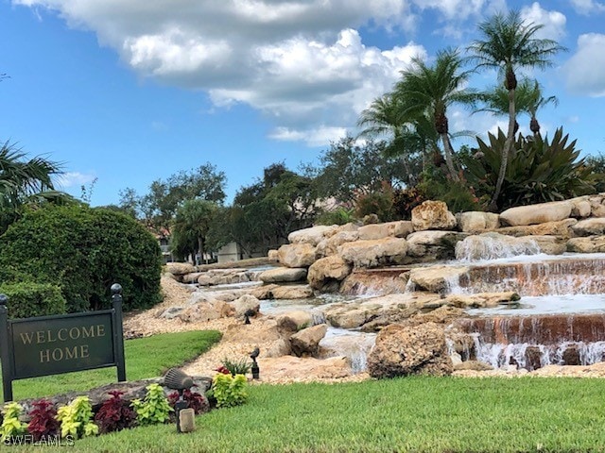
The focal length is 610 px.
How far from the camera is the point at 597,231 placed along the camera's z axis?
57.0 ft

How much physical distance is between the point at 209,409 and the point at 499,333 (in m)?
5.77

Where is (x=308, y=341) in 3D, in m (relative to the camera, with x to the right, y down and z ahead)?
(0.10, 1.85, 9.78)

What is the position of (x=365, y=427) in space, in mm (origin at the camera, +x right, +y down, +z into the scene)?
(431, 1384, 4156)

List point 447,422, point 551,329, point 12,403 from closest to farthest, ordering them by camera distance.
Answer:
point 447,422, point 12,403, point 551,329

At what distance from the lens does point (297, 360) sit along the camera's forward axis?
8805mm

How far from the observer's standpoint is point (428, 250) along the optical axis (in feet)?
59.9

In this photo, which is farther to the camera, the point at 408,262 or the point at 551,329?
the point at 408,262

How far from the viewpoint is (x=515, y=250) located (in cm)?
1675

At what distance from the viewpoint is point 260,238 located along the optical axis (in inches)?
1764

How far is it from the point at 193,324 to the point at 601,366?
27.1 feet

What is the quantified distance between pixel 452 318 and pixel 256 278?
17.1 metres

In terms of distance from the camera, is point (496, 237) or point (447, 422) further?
point (496, 237)

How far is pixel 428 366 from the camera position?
259 inches

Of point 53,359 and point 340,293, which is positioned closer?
point 53,359

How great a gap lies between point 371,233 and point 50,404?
1604 cm

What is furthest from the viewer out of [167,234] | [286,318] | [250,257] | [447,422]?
[167,234]

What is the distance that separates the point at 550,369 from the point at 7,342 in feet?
19.8

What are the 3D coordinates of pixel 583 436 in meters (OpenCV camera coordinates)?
(1.70, 1.27, 3.66)

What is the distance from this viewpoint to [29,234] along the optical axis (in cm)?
1273

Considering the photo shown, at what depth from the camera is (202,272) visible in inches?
1232

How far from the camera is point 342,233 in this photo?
21156mm

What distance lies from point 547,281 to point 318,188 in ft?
98.2
